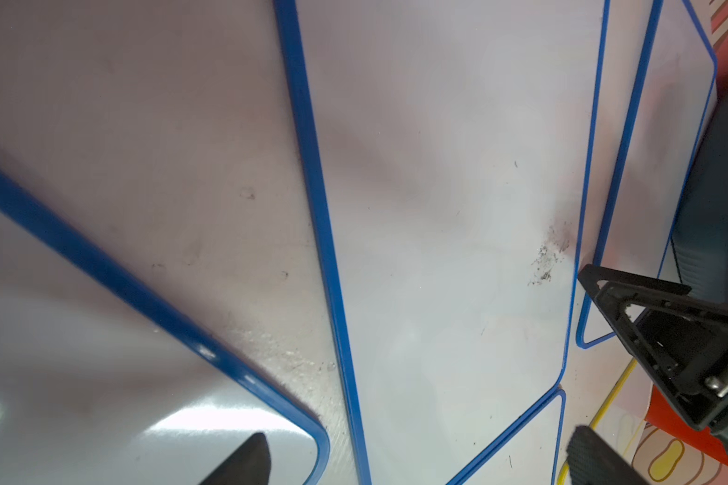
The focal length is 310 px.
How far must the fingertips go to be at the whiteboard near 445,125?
around 12.7 centimetres
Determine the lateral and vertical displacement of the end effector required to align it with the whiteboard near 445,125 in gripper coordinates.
1.7 centimetres right; 8.1 centimetres up
